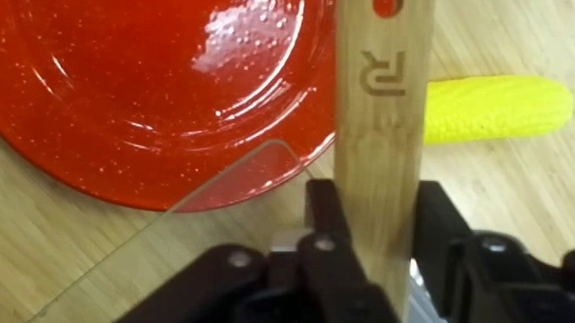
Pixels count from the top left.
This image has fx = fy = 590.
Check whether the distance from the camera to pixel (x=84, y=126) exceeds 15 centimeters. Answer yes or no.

Yes.

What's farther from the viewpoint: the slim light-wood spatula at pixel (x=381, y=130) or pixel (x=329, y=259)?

The slim light-wood spatula at pixel (x=381, y=130).

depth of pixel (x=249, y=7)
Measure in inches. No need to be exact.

14 inches.

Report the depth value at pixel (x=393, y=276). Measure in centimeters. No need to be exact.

17 centimeters.

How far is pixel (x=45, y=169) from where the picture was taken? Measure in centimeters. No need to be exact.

31 centimeters.

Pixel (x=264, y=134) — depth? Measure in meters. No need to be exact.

0.37 meters.

